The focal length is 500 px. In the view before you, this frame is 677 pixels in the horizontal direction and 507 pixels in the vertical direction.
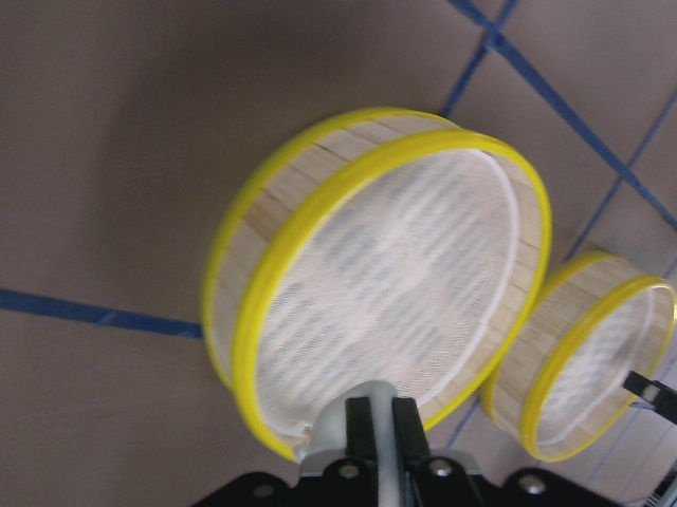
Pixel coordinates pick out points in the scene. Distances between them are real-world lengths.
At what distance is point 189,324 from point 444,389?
0.182 m

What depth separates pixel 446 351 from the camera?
0.356m

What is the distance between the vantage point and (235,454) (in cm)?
36.4

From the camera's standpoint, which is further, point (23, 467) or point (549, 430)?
point (549, 430)

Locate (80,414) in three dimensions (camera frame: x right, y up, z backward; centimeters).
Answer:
(-15.1, -9.2, -27.9)

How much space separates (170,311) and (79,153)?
0.102 meters

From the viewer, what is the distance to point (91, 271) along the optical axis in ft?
0.820

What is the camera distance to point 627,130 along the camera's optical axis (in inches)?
17.26

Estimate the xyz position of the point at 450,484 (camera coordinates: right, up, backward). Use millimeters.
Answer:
(21, -49, -103)

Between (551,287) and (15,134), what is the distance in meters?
0.398

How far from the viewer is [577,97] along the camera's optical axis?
38.5 centimetres

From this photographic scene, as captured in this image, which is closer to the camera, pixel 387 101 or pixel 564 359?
pixel 387 101

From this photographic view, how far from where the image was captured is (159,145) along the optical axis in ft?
0.785

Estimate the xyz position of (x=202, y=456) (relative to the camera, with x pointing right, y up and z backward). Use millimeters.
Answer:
(-103, -146, -352)

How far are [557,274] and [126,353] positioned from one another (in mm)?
356

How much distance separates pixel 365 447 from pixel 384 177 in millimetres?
172

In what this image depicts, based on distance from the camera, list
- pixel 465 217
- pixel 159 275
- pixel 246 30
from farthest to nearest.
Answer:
pixel 465 217, pixel 159 275, pixel 246 30

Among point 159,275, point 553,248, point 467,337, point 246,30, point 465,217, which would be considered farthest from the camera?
point 553,248

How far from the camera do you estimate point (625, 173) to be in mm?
468

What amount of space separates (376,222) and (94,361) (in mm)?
173

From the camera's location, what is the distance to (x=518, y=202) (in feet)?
1.032

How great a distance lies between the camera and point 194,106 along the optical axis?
9.43 inches

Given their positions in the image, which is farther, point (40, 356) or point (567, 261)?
point (567, 261)
